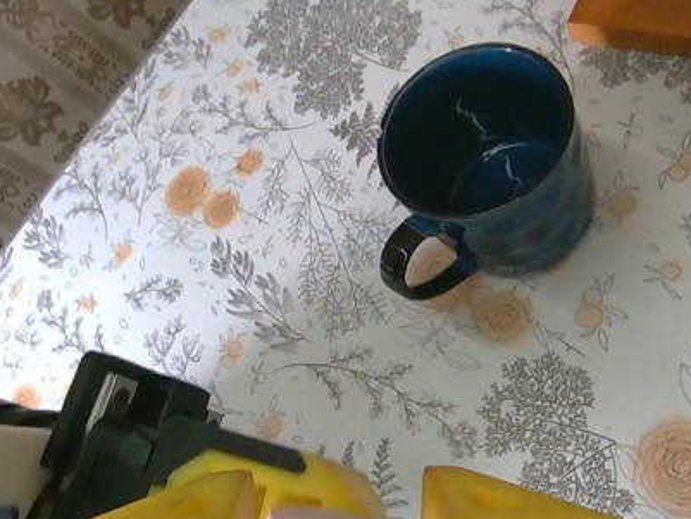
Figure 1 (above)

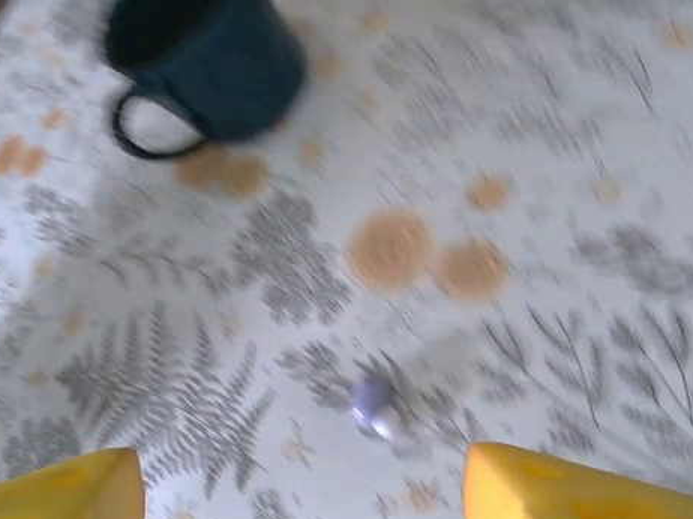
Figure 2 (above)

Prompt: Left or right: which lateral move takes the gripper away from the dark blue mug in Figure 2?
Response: right

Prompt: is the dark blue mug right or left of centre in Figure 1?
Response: right

